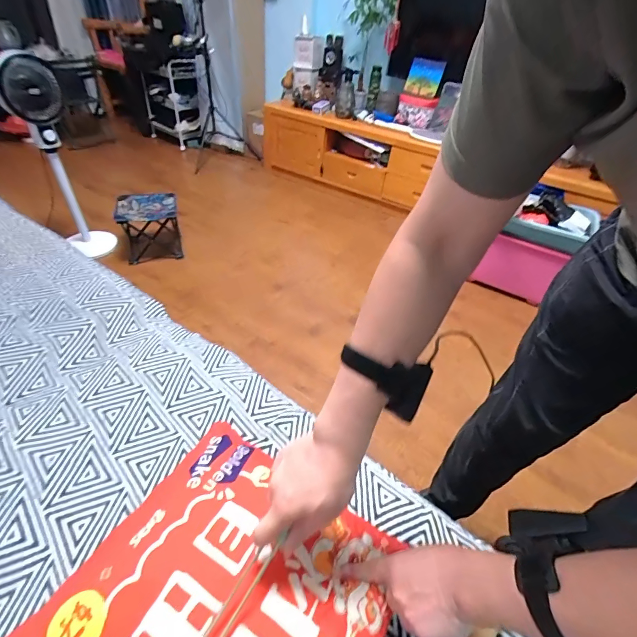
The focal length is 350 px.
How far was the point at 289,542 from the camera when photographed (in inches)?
14.72

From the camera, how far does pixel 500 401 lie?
63.5 cm

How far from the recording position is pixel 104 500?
1.757ft

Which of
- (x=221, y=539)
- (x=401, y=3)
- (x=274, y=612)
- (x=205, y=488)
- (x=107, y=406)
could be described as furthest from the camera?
(x=401, y=3)

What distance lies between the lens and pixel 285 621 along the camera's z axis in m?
0.369

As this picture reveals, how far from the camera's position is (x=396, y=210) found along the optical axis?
244.2 centimetres

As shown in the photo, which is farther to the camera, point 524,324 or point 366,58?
point 366,58

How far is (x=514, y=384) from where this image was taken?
0.597 metres

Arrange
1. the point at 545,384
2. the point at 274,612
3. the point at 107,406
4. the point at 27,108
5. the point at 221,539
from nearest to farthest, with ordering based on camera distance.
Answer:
the point at 274,612 → the point at 221,539 → the point at 545,384 → the point at 107,406 → the point at 27,108

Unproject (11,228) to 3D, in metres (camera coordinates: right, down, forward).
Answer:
(-0.963, -0.281, 1.095)

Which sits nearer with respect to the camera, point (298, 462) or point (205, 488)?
point (298, 462)

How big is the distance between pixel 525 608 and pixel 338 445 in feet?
0.652

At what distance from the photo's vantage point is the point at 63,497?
1.758 ft

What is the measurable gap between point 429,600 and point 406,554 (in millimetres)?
47

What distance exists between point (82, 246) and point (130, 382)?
140.1 centimetres

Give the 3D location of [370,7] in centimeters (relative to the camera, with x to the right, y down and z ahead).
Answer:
(29.9, -178.9, 206.3)

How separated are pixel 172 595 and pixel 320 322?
122.4 centimetres

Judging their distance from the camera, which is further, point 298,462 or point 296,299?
point 296,299

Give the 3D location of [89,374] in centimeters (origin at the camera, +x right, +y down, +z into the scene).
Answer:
(-48.9, 12.0, 74.4)

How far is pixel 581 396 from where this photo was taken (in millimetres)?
546

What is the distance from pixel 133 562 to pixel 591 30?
575 millimetres

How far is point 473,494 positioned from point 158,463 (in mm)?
634

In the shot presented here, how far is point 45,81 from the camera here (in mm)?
1282
